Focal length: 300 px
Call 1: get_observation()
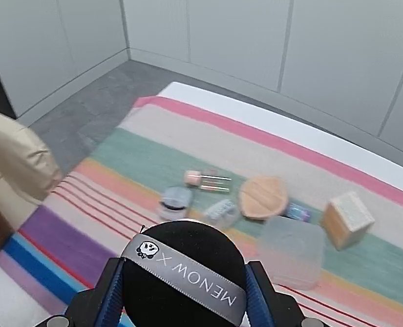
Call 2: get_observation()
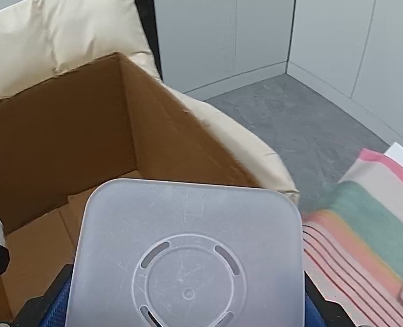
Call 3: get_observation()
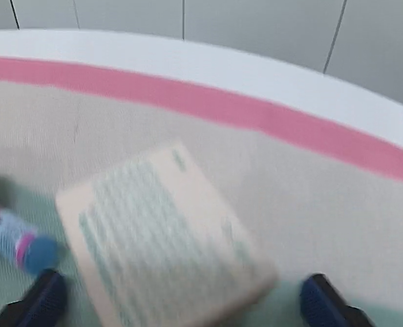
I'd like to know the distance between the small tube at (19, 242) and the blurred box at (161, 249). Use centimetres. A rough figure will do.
approx 7 cm
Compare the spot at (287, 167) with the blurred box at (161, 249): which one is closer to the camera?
The closer one is the blurred box at (161, 249).
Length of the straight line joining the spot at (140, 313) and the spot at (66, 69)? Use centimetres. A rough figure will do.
Just about 20 cm.
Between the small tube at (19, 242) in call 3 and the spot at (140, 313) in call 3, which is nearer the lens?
That would be the spot at (140, 313) in call 3.
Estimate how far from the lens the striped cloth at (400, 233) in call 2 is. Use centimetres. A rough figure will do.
I'd say 36 cm.
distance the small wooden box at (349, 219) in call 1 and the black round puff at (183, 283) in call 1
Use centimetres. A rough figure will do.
Best guess: 29 cm.
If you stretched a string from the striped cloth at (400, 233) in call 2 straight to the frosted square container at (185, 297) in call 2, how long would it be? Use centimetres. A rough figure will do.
That's roughly 41 cm.
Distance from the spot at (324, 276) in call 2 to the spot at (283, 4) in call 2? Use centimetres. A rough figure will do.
133 cm
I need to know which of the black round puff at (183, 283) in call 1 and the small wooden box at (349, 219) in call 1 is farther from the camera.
the small wooden box
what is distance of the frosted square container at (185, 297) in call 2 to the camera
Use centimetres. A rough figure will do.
9 cm.
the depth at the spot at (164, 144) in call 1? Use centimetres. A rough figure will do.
Maybe 48 cm.
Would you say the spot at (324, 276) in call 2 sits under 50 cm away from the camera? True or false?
True
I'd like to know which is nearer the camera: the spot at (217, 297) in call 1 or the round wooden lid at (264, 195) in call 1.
The spot at (217, 297) in call 1 is the nearer one.
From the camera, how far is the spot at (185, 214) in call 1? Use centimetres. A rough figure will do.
38 cm, roughly.
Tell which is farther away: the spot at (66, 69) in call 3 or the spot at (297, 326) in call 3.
That would be the spot at (66, 69) in call 3.
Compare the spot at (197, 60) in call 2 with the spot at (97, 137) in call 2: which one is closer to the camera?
The spot at (97, 137) in call 2 is nearer.
